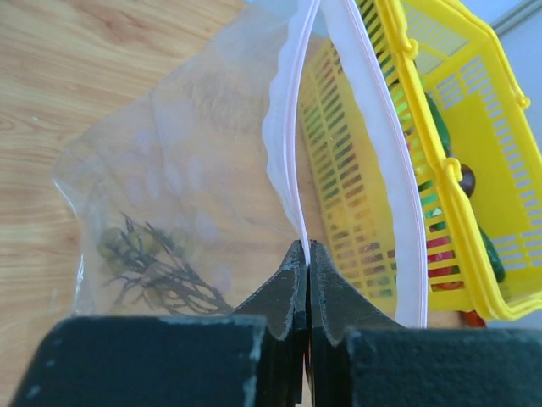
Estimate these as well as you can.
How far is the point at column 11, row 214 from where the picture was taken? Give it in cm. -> Around 35.7 cm.
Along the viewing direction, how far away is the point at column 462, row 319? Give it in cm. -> Roughly 64.9 cm from the viewpoint.
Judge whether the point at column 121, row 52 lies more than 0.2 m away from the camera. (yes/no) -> Yes.
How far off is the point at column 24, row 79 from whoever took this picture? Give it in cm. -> The camera is 40.6 cm from the point at column 24, row 79.
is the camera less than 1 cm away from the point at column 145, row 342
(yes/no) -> No.
